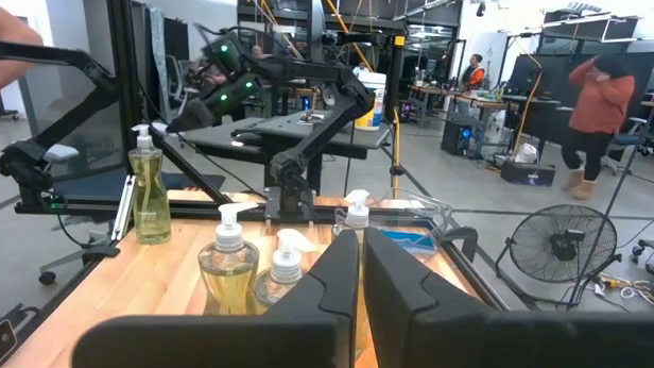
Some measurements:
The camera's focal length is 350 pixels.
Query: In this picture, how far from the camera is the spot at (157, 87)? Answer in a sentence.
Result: The range from the camera to the spot at (157, 87) is 5.25 meters.
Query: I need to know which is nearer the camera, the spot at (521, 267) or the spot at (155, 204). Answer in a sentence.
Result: When the spot at (521, 267) and the spot at (155, 204) are compared by distance to the camera, the closer is the spot at (155, 204).
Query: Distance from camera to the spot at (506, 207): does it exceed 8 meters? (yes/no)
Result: No
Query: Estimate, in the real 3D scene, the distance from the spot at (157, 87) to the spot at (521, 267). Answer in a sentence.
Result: The distance of the spot at (157, 87) from the spot at (521, 267) is about 5.32 meters.
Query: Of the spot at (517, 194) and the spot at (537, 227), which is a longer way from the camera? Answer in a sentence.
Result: From the camera's viewpoint, the farther of the spot at (517, 194) and the spot at (537, 227) is the spot at (517, 194).
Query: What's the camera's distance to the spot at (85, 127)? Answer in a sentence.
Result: Looking through the camera, the spot at (85, 127) is about 1.81 meters away.
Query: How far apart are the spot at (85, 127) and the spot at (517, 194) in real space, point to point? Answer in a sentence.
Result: From the spot at (85, 127) to the spot at (517, 194) it is 3.95 meters.
